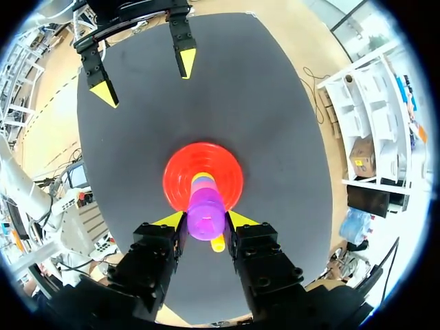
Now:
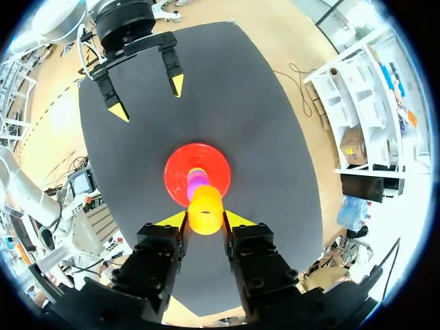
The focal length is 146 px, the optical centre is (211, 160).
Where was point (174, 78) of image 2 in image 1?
[183, 53]
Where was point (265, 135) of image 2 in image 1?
[284, 139]
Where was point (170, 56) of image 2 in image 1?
[180, 24]
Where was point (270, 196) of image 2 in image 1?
[283, 210]
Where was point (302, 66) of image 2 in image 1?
[317, 71]
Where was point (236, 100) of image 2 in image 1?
[253, 96]
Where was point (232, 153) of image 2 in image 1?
[245, 157]
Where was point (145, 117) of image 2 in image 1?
[146, 108]
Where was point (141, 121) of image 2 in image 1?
[141, 112]
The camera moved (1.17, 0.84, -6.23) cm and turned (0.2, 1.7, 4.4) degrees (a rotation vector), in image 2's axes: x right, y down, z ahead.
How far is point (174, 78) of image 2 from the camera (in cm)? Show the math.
Match in image 1: (183, 53)
Lens distortion: too large to triangulate
Estimated depth ≈ 19.2 cm
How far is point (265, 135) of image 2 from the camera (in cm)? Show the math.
Match in image 1: (284, 139)
Lens distortion: too large to triangulate
Estimated depth ≈ 40.2 cm
